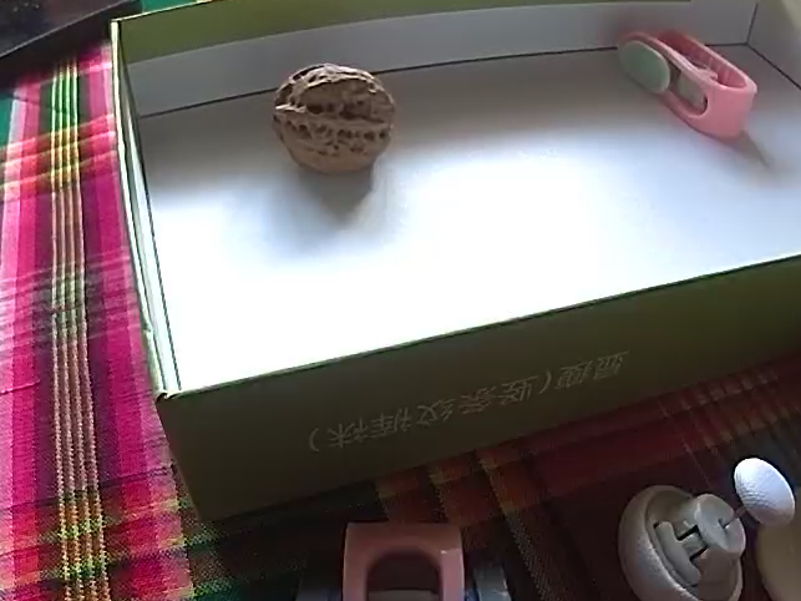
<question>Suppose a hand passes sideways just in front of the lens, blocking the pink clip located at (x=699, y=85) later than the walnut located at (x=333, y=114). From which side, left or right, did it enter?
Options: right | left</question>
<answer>left</answer>
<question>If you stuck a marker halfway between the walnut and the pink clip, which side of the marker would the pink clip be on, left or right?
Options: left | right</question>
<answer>right</answer>
